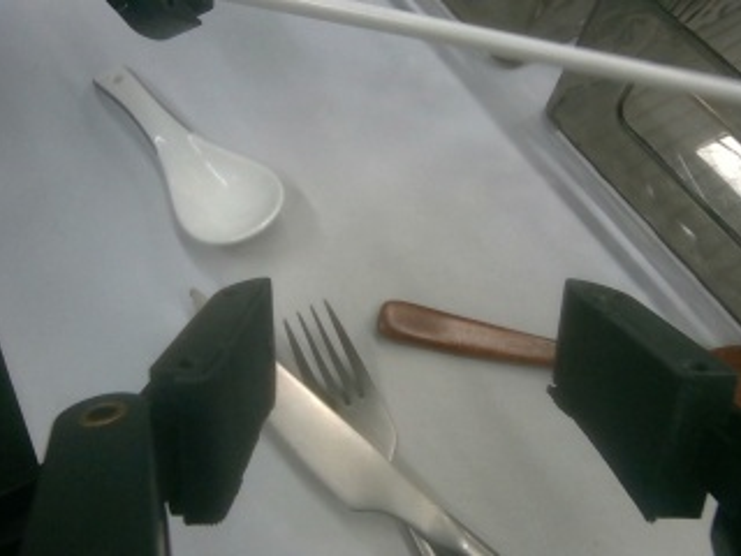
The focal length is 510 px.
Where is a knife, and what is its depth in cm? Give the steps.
Position in the image: (341, 457)
Edges: (347, 505), (385, 461)
Size in pixels = √((385 - 347)² + (505 - 461)²) = 58 px
True size ≈ 1.9 cm
Depth = focal length · true size / size in pixels = 510 · 1.9 / 58 = 16.7 cm
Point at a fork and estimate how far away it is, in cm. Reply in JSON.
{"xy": [341, 385], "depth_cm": 19.2}
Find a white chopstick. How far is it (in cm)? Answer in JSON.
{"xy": [700, 86], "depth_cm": 16.9}
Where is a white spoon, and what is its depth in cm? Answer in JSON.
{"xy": [225, 191], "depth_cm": 21.7}
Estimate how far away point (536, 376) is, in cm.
19.7
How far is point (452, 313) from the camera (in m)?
0.199
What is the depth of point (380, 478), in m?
0.170
